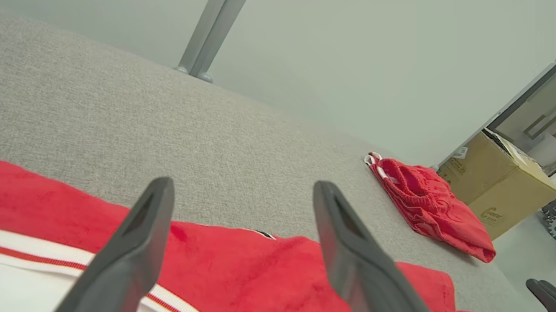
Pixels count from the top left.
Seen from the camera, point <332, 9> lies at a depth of 68.5 cm.
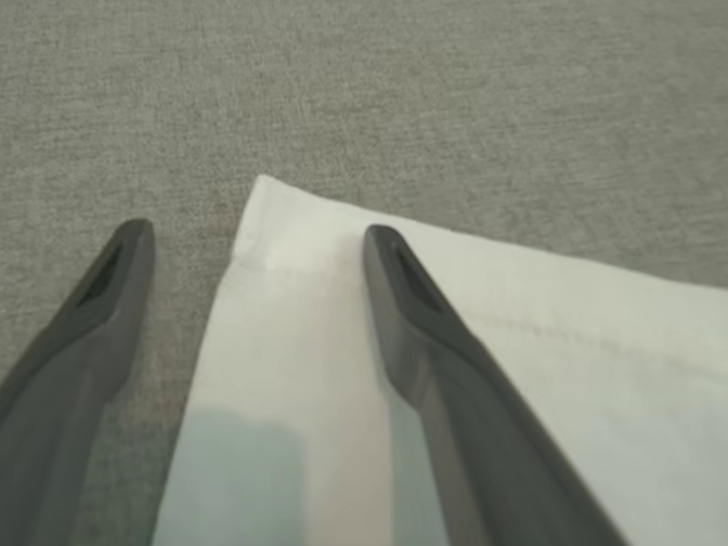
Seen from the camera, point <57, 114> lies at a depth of 9.5 cm.
